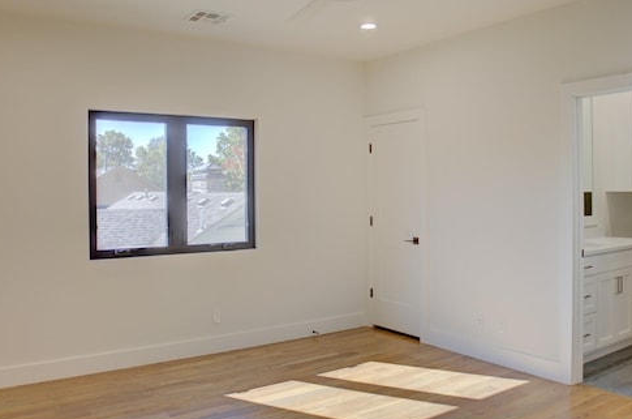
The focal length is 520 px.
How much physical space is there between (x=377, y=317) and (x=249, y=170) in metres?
2.12

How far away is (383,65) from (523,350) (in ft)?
10.1

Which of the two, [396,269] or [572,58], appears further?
[396,269]

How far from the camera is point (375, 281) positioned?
5714 mm

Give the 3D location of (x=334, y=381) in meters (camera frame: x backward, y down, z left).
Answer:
(-4.05, 1.31, -0.14)

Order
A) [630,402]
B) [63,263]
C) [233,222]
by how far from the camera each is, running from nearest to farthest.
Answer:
[630,402]
[63,263]
[233,222]

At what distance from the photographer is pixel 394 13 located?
13.2ft

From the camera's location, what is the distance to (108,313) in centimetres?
438

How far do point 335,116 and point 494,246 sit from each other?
7.10 feet

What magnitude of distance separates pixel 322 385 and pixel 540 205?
2181 millimetres

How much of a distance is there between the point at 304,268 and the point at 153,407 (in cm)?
216

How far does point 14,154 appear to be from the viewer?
158 inches

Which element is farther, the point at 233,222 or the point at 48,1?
the point at 233,222

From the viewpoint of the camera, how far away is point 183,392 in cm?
389

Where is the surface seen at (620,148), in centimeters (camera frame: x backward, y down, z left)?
(-531, -63, -314)

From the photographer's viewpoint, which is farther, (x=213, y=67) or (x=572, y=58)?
(x=213, y=67)

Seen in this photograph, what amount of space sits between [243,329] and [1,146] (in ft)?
8.34

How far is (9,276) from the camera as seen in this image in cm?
402

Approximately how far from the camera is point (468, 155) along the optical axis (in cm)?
463

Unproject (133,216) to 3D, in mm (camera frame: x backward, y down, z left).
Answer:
(-4547, 53, 1570)

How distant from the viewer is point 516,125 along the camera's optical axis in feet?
13.9

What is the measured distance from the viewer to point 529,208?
4.16 m

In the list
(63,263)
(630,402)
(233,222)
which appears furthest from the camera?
(233,222)
